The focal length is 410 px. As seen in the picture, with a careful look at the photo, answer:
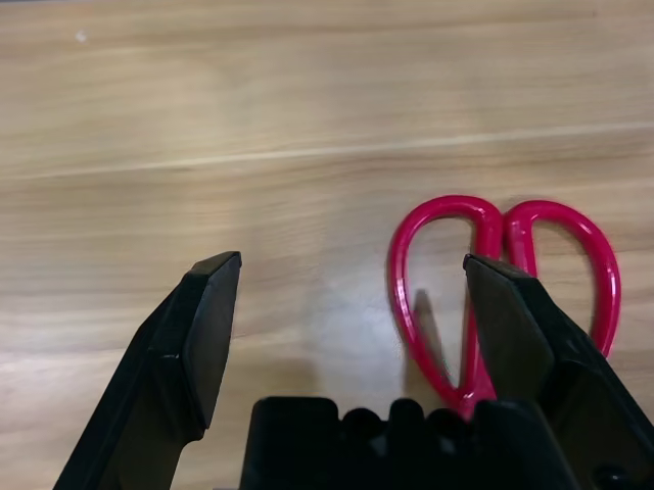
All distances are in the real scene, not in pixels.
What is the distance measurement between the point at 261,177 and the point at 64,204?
8.3 cm

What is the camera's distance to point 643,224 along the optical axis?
0.544ft

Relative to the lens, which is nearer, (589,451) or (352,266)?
(589,451)

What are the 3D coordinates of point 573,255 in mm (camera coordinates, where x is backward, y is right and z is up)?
(-161, 102, -5)

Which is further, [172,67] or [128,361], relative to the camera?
[172,67]

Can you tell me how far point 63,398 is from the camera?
144 mm

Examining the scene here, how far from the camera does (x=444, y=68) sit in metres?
0.189

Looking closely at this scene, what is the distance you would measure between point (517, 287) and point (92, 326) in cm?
14.8

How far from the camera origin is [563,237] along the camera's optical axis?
6.44 inches

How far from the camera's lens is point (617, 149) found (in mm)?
176

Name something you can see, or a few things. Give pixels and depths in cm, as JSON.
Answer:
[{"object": "red-handled scissors", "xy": [489, 237], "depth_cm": 15.9}]

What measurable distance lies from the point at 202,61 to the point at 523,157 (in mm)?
154

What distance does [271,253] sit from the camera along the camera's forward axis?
0.162 metres

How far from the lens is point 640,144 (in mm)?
177

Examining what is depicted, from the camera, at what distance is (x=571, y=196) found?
0.557 ft

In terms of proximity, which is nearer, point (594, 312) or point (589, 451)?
point (589, 451)

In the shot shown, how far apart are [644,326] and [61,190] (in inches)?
9.54

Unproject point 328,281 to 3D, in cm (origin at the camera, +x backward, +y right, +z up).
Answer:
(-15.8, 0.2, -1.5)
